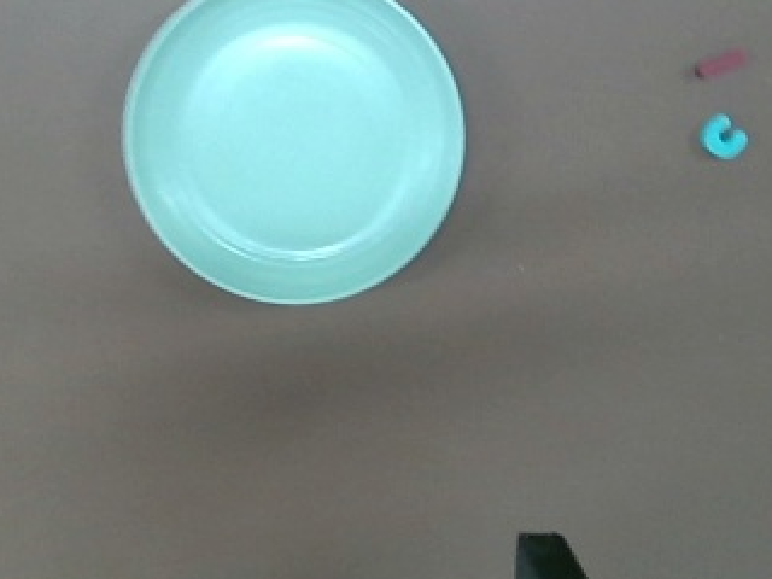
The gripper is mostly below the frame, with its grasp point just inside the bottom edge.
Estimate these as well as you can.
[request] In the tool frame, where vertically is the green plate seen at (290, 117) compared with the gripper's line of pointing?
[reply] 7.7 centimetres up
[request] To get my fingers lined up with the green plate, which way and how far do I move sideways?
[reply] 0.3 centimetres to the right
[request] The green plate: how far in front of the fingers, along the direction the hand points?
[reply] 40.6 centimetres
